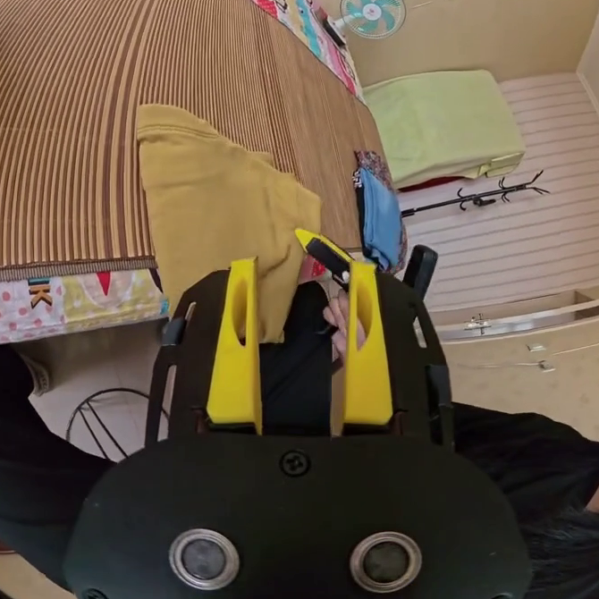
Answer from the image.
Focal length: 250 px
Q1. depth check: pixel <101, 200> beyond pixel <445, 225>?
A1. No

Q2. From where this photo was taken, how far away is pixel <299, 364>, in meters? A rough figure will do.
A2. 0.6

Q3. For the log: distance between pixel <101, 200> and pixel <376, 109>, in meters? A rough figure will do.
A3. 2.7

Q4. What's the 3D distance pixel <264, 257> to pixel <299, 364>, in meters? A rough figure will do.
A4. 0.3

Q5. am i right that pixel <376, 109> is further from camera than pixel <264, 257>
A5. Yes

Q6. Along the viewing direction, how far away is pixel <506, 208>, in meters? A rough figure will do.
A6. 2.1

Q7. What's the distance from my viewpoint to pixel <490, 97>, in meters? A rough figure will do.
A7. 1.5

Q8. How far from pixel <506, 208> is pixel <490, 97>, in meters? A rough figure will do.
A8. 1.2

